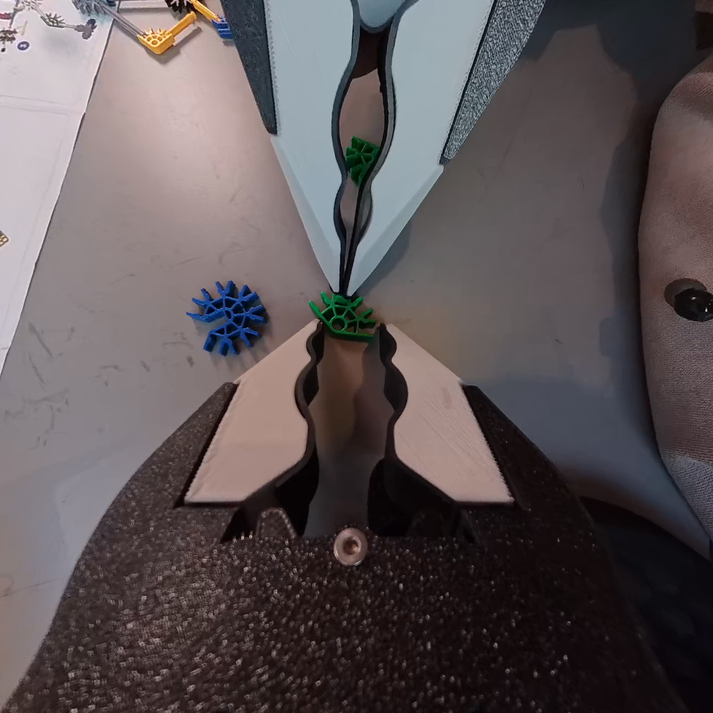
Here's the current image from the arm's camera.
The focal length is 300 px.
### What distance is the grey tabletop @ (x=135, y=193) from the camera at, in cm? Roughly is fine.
Around 16cm.

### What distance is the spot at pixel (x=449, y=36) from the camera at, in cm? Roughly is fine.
Around 9cm.

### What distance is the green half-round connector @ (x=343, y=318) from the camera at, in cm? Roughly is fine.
Around 15cm.

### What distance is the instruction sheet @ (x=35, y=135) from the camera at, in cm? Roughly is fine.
Around 17cm.

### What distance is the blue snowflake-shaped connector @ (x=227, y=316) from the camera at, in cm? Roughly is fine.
Around 15cm.

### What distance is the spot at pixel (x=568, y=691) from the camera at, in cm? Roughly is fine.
Around 4cm.

